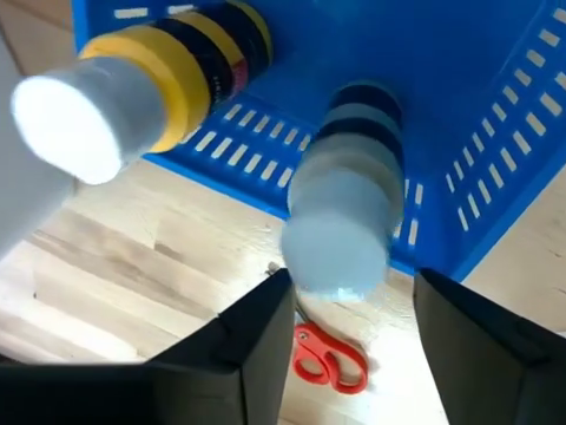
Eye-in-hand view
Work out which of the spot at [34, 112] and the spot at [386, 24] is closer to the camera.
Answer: The spot at [34, 112].
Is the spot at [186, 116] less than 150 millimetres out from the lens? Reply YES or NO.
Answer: YES.
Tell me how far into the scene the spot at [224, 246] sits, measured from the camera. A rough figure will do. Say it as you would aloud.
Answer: Two hundred forty-five millimetres.
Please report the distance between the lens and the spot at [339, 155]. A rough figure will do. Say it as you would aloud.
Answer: One hundred twelve millimetres.
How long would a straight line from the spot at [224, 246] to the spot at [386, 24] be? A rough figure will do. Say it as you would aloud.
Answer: One hundred fifty-seven millimetres.
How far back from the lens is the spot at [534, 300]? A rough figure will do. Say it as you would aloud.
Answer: One hundred ninety-five millimetres.
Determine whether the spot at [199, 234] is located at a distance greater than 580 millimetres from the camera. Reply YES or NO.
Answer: NO.
